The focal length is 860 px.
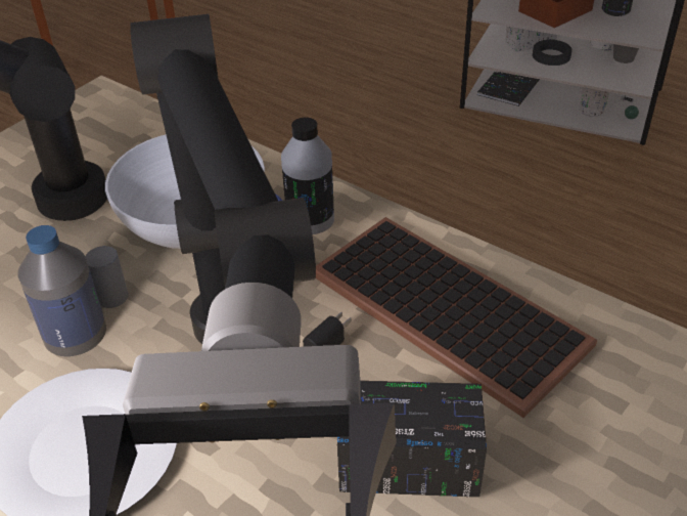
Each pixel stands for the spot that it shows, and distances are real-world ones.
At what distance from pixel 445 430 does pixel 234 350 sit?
34.7 centimetres

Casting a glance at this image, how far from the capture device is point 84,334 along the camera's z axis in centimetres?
91.3

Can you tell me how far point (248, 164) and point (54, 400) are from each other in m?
0.431

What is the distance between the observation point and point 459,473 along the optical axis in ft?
2.501

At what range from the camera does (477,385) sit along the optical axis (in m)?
0.787

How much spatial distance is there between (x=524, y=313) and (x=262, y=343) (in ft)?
1.754

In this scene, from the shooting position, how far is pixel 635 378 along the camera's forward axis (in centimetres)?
88.6

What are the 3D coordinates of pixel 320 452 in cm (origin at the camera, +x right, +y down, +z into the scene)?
(-2.2, 18.7, 82.7)

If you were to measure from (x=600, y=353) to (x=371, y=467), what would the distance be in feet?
1.900

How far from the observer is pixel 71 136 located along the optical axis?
1047 millimetres

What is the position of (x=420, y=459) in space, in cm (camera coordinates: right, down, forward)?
(6.8, 17.6, 75.1)

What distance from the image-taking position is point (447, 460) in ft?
2.460

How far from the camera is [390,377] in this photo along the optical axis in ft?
2.932

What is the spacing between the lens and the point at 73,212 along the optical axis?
1084mm

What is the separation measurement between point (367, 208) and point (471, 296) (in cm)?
21.2

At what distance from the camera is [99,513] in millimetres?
386

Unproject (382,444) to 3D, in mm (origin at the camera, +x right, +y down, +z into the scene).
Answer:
(19, 88, 406)

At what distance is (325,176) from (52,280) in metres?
0.336
